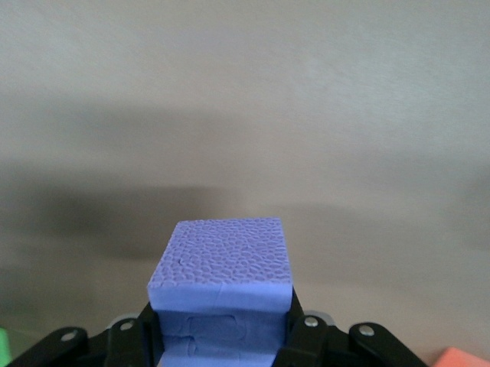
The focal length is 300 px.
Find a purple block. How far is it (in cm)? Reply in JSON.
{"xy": [220, 287], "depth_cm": 11.6}
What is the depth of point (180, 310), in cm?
11.9
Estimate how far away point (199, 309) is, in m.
0.119
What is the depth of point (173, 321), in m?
0.121
